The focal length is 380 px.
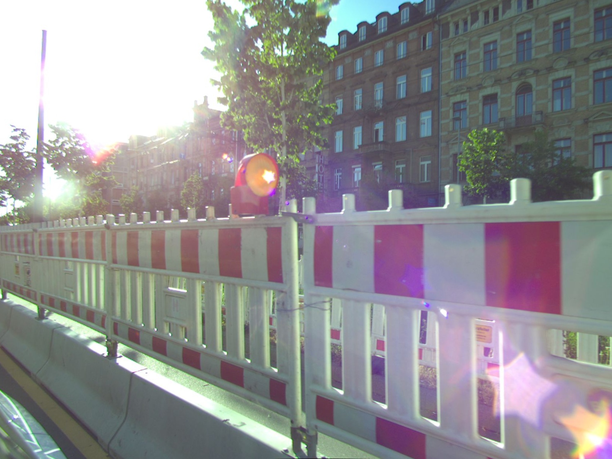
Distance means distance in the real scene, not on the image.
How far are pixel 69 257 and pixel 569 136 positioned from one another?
28.3m

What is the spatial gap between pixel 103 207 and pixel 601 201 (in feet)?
146

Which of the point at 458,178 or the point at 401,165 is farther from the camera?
the point at 401,165

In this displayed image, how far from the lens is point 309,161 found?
131ft

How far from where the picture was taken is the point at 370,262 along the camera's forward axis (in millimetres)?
25484

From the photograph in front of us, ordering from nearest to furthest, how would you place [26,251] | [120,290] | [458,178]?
[26,251] < [120,290] < [458,178]

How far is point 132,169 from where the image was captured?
71.7 meters

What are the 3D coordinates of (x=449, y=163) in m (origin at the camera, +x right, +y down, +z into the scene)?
(11.27, -5.03, 29.33)

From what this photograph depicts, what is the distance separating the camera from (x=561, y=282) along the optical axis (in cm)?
1074

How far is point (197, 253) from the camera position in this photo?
962 inches

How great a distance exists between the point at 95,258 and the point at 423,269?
11511 mm

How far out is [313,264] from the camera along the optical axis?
1682 centimetres

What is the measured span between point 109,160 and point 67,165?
1302 millimetres

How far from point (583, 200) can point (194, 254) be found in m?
24.5

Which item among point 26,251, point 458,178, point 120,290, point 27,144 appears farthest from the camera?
point 458,178

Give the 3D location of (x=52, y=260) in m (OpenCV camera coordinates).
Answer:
(-2.75, 0.33, 4.30)

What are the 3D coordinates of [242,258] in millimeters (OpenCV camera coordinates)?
(-3871, 1747, 23700)

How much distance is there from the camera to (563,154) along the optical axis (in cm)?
2436

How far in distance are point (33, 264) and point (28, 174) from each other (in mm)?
18301

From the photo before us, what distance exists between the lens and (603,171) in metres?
22.4

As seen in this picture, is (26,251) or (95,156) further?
(95,156)

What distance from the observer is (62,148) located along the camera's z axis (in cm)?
1278

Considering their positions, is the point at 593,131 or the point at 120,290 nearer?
the point at 120,290
